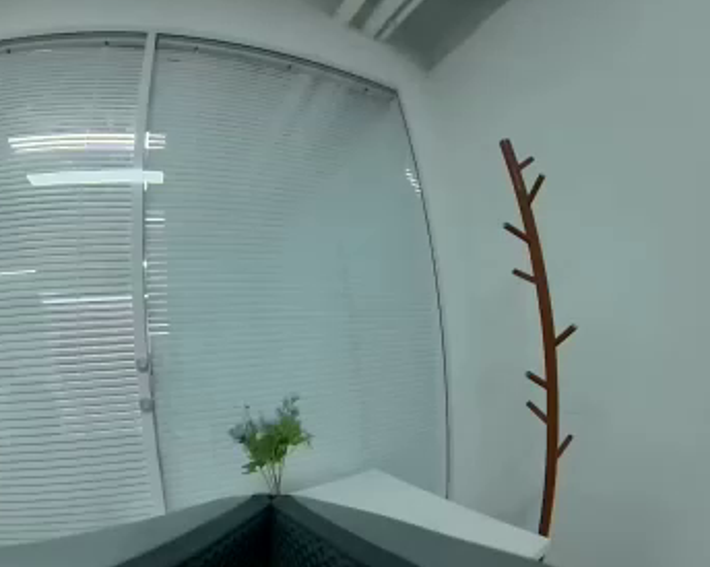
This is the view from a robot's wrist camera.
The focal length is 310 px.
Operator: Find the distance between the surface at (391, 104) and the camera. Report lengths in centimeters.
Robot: 155.1 cm
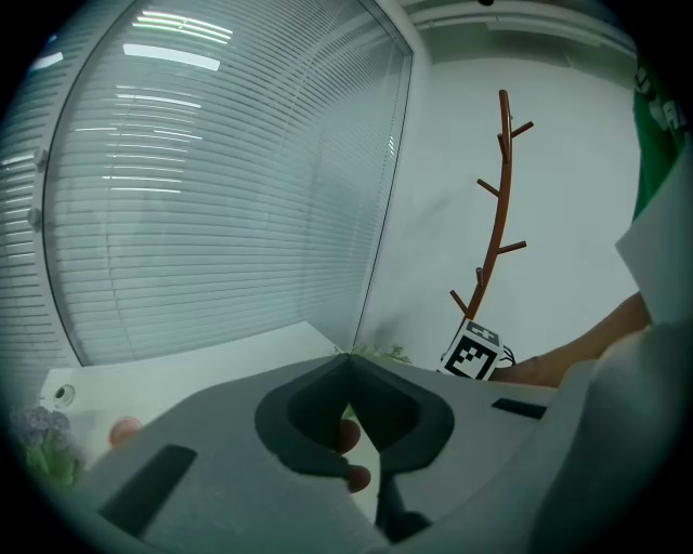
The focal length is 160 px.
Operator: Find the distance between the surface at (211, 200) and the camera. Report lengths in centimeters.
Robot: 27.3 cm
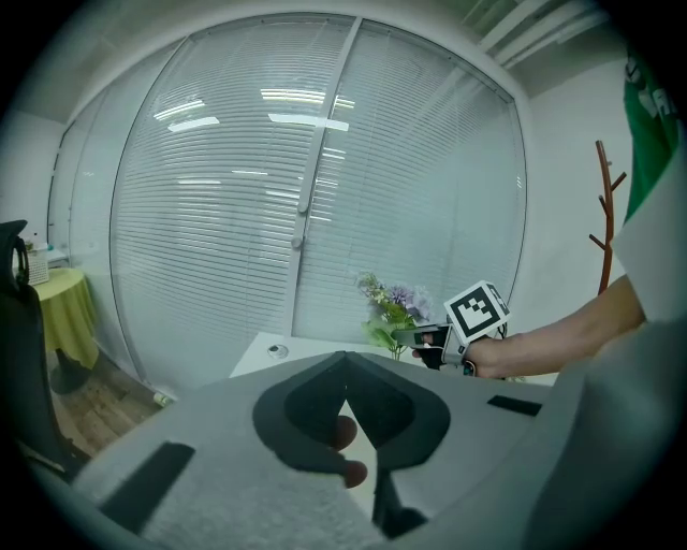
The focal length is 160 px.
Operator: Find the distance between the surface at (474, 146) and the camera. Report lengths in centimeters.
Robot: 49.6 cm
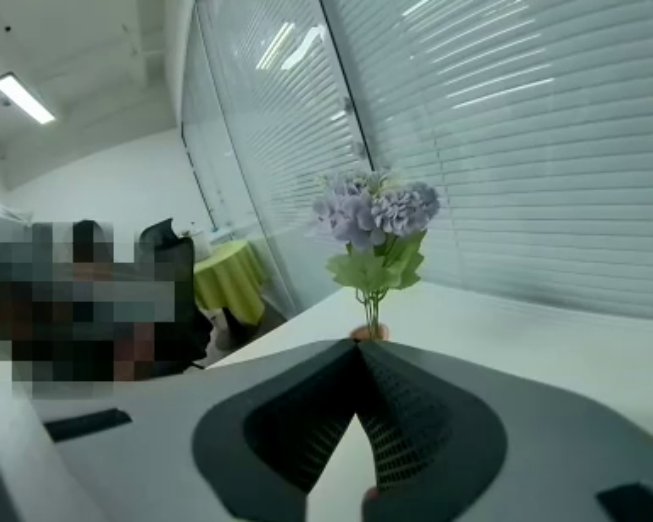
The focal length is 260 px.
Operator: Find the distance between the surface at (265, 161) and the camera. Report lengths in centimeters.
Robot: 108.4 cm
